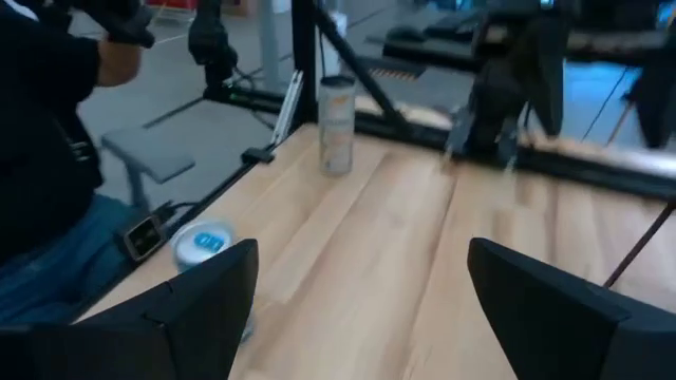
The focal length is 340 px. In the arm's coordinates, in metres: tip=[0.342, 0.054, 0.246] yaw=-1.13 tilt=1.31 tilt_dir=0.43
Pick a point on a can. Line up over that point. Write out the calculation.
Can: at (336, 86)
Going straight down, the gripper lands: below the image
Gap right in the image ≈ -0.008 m
Gap up in the image ≈ 0.419 m
Image right, in the arm's axes = (cos(yaw), sin(yaw)) = (cos(-1.13), sin(-1.13)) = (0.427, -0.904)
Image up, in the arm's axes = (-sin(yaw), cos(yaw)) = (0.904, 0.427)
Move = gap right * image right + gap up * image up = -0.008 * (0.427, -0.904) + 0.419 * (0.904, 0.427) = (0.375, 0.186) m
Goal = tip + move = (0.342, 0.054) + (0.375, 0.186) = (0.717, 0.240) m
Distance to move = sqrt(0.375^2 + 0.186^2) = 0.419 m
Lined up before moving (within 0.02 m)? 0.419 >= 0.02, so no
